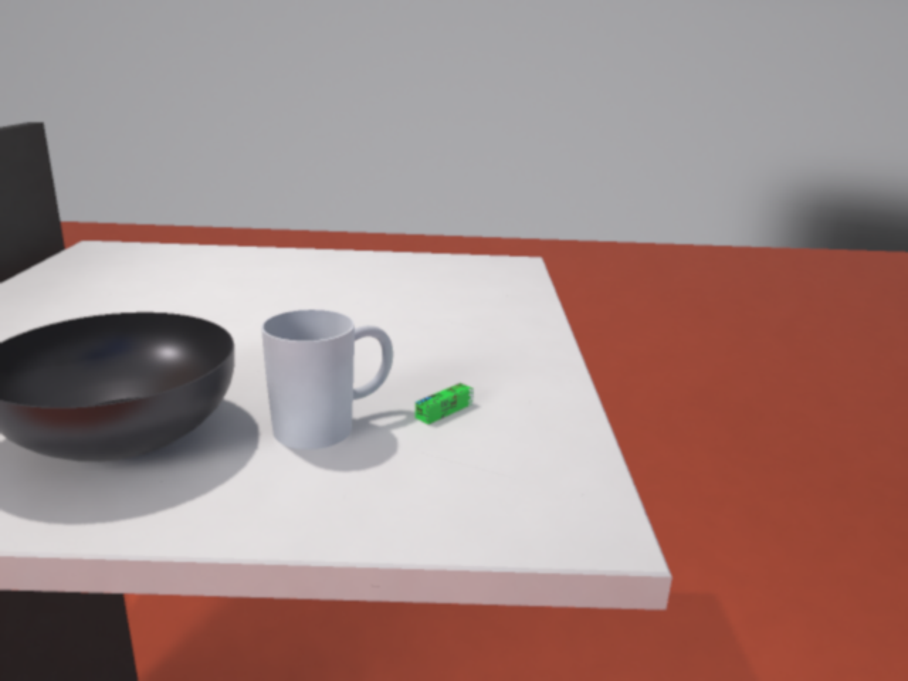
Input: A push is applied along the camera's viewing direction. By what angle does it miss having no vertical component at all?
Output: ~22 deg
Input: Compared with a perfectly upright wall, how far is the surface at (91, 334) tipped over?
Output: ~8 deg
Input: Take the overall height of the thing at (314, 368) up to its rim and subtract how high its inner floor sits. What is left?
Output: ~9.1 cm
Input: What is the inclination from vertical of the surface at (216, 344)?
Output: ~9 deg
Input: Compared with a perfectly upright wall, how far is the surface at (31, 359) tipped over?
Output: ~15 deg
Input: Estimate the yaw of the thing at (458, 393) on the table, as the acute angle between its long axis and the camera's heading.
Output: ~43 deg
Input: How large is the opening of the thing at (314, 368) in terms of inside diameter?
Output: ~6.9 cm
